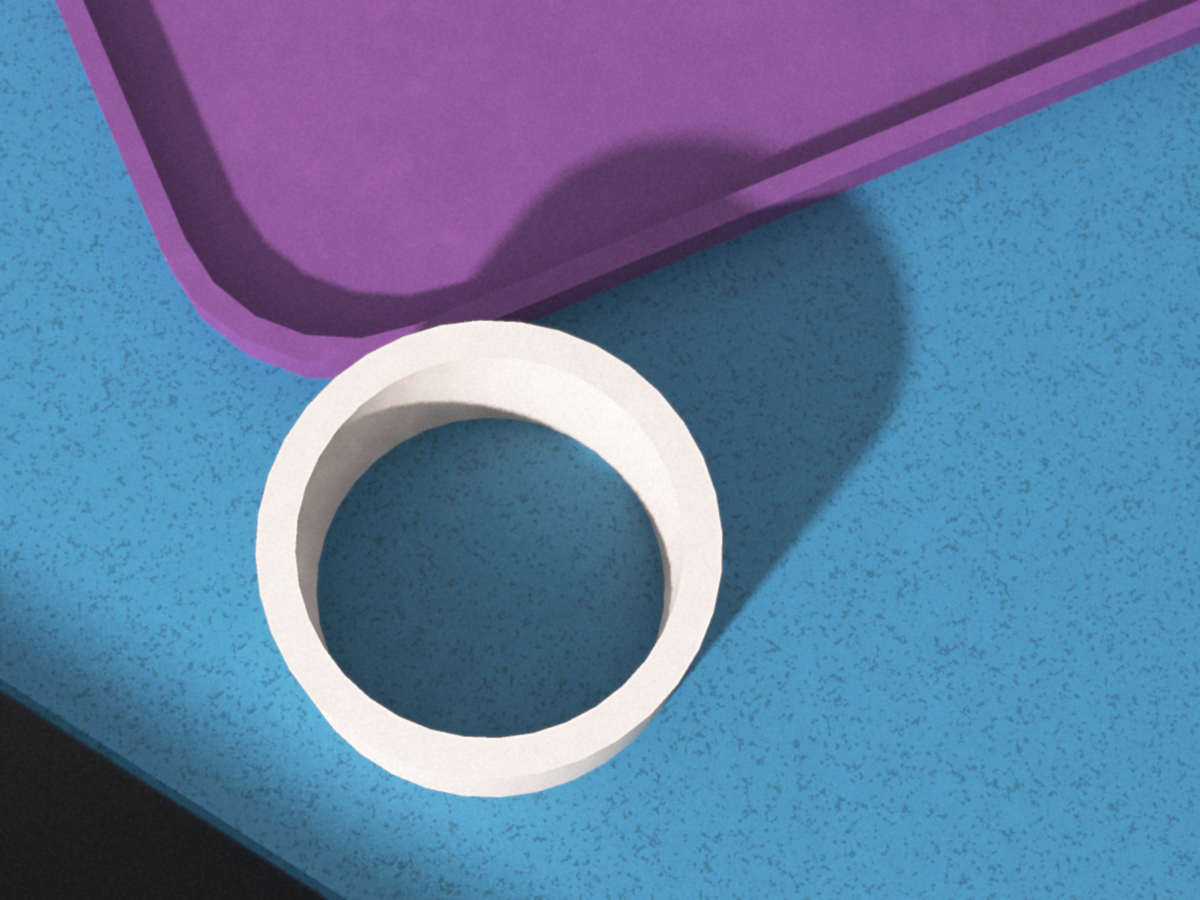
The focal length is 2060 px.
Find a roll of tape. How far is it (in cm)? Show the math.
Position in the image: (469, 389)
Endpoints: (351, 366), (632, 740)
Apparent span = sqrt((632 - 351)^2 + (740 - 366)^2) = 468 px
Real span: about 9.2 cm
Depth = focal length * real span / apparent span = 2060 * 9.2 / 468 = 40.5 cm
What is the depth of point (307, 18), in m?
0.477
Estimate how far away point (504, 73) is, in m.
0.476
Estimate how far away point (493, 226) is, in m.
0.467
